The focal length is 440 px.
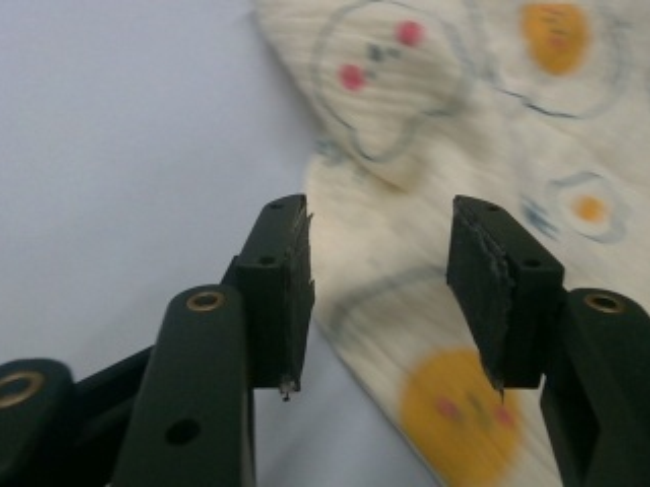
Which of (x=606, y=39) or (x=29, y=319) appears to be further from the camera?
(x=606, y=39)

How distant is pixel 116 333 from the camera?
13.7 centimetres

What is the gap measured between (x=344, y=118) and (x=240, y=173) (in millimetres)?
47

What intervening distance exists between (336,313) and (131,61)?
140 millimetres

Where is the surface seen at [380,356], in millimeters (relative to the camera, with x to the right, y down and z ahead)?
(17, 35, 135)

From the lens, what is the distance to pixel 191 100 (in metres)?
0.18

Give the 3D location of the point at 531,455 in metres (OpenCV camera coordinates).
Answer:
(0.055, 0.057, 0.114)

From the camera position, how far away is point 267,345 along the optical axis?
0.272ft

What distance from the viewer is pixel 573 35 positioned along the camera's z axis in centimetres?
20.4

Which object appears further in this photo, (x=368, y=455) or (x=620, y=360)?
(x=368, y=455)

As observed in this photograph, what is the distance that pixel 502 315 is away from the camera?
0.08 meters

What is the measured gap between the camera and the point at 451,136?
0.572 feet

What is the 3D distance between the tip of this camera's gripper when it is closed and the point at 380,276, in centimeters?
3.8

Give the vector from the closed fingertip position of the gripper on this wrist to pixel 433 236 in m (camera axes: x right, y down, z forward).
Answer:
(0.022, -0.005, 0.043)

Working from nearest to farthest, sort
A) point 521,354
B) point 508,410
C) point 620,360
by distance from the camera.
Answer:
1. point 620,360
2. point 521,354
3. point 508,410

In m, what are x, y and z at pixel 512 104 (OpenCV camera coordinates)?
(0.081, -0.060, 0.186)

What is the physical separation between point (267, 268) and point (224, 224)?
81 millimetres

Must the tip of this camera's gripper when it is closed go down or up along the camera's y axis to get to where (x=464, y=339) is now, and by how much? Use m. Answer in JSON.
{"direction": "down", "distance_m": 0.028}

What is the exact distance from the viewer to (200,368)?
0.06 m

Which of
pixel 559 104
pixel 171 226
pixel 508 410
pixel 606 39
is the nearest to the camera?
pixel 508 410

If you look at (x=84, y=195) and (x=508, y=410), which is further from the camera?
(x=84, y=195)

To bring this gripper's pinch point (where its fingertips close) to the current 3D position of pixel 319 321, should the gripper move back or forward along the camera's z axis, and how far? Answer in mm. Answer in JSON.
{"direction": "forward", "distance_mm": 30}

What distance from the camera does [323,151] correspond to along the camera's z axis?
0.17m

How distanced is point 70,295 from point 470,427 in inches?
5.03

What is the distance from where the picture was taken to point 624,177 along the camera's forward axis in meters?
0.17

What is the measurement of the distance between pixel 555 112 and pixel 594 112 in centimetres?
1.8
